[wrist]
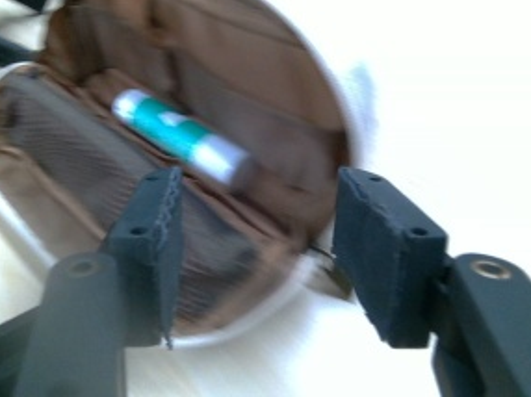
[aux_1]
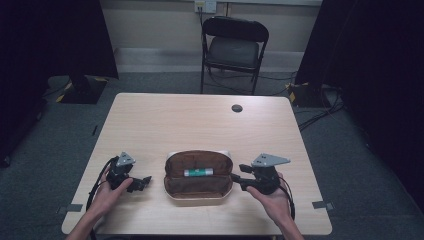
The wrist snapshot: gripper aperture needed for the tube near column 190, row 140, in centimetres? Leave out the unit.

2.2

